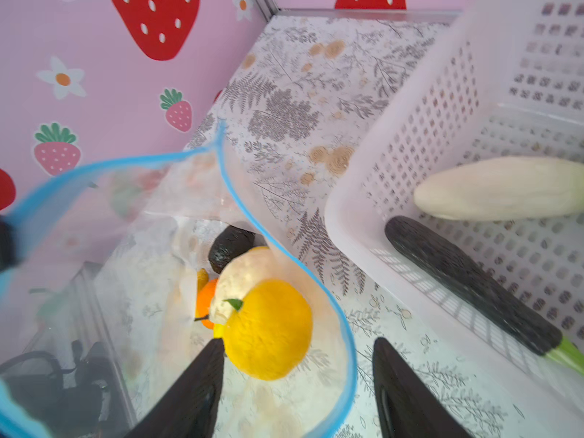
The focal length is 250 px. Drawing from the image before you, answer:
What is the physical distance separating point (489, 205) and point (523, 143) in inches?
3.91

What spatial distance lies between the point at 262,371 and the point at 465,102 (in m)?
0.307

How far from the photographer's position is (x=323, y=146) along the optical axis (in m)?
0.373

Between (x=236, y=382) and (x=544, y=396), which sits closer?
(x=544, y=396)

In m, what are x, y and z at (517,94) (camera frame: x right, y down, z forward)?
(0.241, -0.124, 0.252)

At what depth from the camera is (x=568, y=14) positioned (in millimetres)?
189

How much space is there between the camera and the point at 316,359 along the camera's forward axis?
0.921 feet

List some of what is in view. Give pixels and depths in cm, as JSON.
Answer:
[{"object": "long dark vegetable", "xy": [470, 283], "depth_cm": 20.8}]

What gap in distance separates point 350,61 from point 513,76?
232 mm

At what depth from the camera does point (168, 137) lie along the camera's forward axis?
595 millimetres

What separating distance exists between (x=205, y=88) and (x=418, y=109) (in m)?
0.542

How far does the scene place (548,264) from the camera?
0.693 ft

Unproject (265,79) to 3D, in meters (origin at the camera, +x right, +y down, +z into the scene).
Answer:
(-0.053, -0.270, 0.499)

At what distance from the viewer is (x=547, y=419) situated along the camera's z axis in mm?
123

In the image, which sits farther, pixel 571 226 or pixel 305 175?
pixel 305 175

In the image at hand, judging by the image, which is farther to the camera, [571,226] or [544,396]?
[571,226]

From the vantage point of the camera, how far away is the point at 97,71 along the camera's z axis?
1.516ft

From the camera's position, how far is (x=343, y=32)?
0.433 metres
